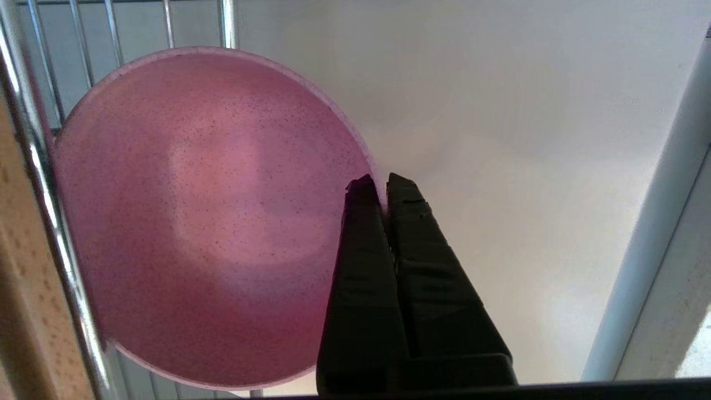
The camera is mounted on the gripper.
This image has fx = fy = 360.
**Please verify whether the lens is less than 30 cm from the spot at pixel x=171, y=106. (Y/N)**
Y

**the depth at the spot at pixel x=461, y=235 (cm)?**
24.0 cm

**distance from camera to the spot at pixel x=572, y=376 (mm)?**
244 mm

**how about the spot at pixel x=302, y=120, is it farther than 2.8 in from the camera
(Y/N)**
Y

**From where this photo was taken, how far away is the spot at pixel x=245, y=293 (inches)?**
6.4 in

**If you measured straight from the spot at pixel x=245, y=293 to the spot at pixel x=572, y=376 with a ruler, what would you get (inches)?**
8.9 in

